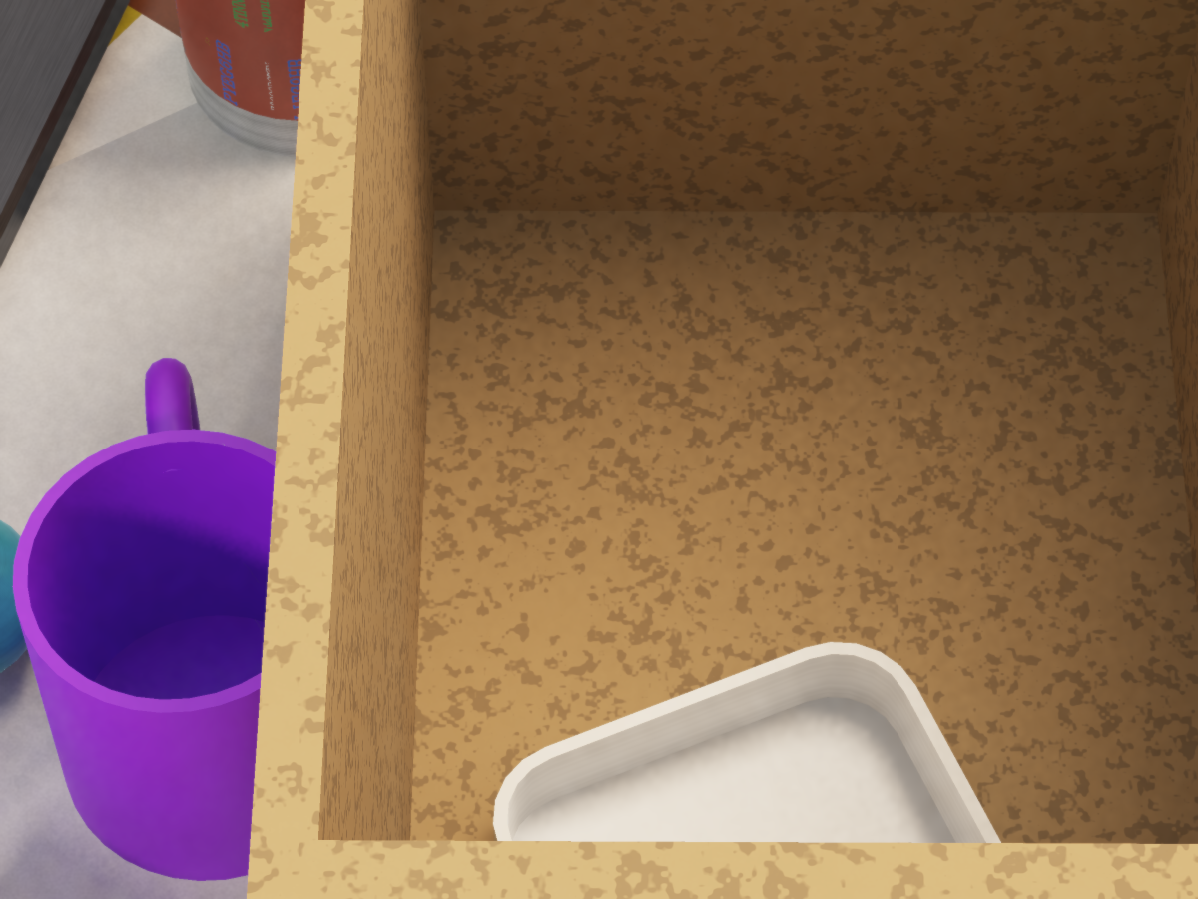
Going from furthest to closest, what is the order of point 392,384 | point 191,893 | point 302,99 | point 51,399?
point 51,399 → point 191,893 → point 392,384 → point 302,99

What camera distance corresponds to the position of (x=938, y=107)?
0.826 m

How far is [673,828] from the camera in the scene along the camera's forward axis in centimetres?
76.6

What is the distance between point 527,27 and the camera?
801 mm

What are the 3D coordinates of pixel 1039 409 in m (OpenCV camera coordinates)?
(0.105, -0.010, 0.829)

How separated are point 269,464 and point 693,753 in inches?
4.71

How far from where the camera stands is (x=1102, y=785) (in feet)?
2.543

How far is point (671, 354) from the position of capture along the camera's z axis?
838mm

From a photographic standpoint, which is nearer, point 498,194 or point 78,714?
point 78,714

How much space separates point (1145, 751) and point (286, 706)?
29.6 cm

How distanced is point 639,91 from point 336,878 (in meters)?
0.336

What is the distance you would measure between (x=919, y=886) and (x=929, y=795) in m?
0.248

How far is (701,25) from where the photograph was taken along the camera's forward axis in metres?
0.800

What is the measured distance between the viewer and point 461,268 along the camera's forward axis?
85.2 cm

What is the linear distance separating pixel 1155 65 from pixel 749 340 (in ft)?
0.383

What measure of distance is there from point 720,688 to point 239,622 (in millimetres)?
115

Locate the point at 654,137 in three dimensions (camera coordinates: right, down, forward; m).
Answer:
(0.013, -0.075, 0.836)

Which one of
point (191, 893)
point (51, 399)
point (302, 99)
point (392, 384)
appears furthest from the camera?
point (51, 399)

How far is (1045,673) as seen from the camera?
791 millimetres

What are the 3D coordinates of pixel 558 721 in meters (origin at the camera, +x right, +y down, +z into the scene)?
(-0.009, 0.062, 0.784)

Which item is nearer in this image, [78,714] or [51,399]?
[78,714]

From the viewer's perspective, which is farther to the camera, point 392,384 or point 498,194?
point 498,194

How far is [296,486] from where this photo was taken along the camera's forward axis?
22.14 inches
